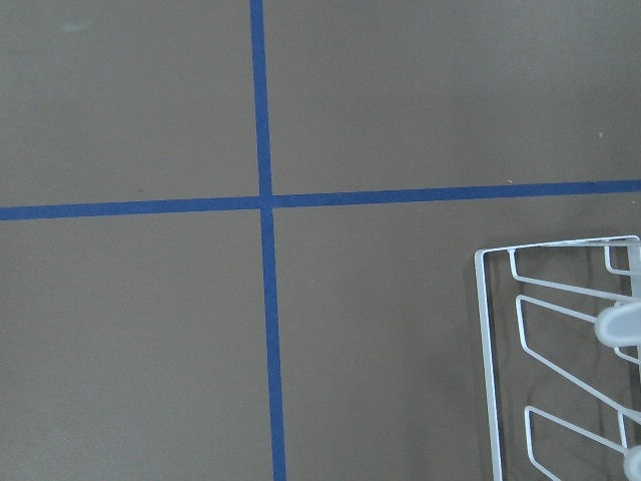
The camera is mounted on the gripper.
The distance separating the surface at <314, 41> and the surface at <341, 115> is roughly 2.5 in.
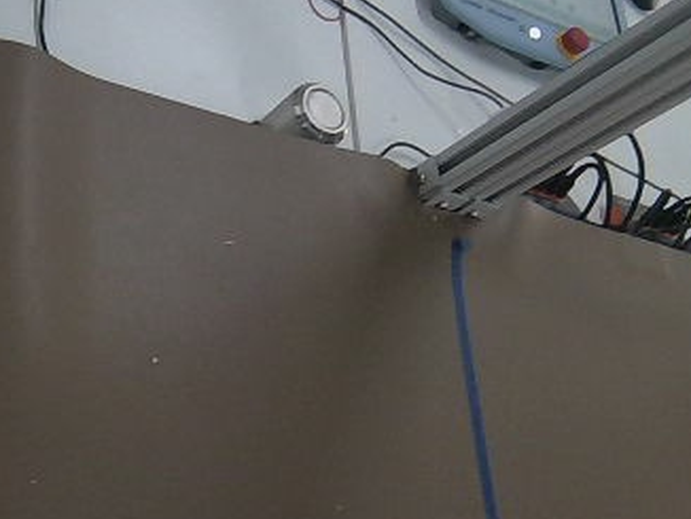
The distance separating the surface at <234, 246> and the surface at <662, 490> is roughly 16.2 in.
